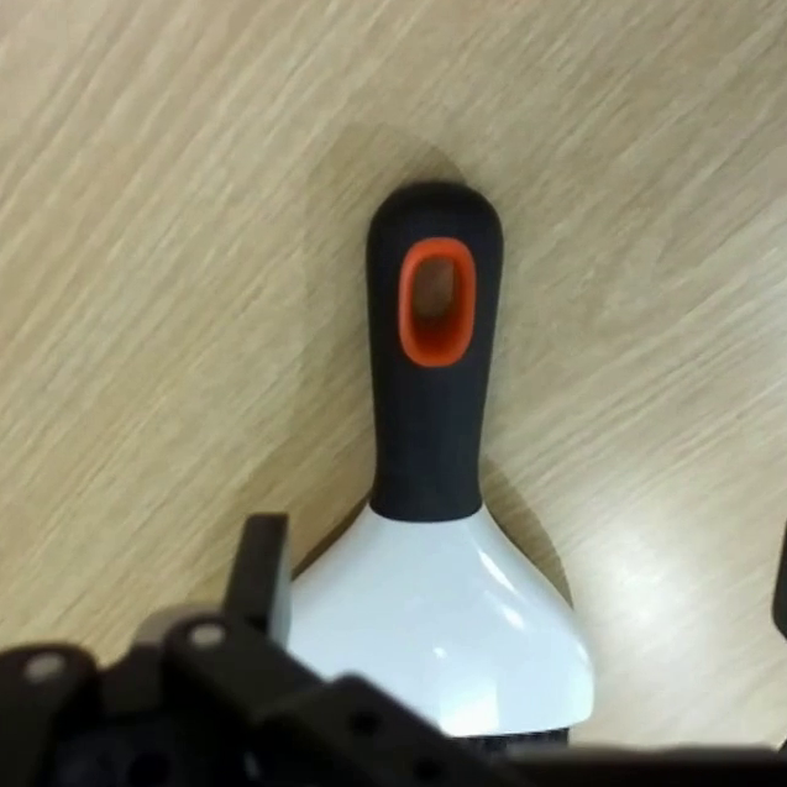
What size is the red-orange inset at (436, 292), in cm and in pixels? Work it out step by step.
Actual span ~ 3.5 cm
Opposite edges: (434, 367), (439, 238)
Span in pixels = sqrt((439 - 434)**2 + (367 - 238)**2) = 129 px
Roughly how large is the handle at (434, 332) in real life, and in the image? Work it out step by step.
Actual span ~ 10.2 cm
Opposite edges: (434, 183), (434, 520)
Span in pixels = 520 - 183 = 337 px
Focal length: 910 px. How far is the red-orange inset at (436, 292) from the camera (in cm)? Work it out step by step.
Distance = focal length * actual span / span in pixels = 910 * 3.5 / 129 = 24.7 cm
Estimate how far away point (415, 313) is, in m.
0.252
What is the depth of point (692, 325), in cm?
27.7
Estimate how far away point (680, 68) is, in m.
0.229
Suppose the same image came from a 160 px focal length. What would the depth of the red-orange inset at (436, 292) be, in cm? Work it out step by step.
Distance = focal length * actual span / span in pixels = 160 * 3.5 / 129 = 4.3 cm
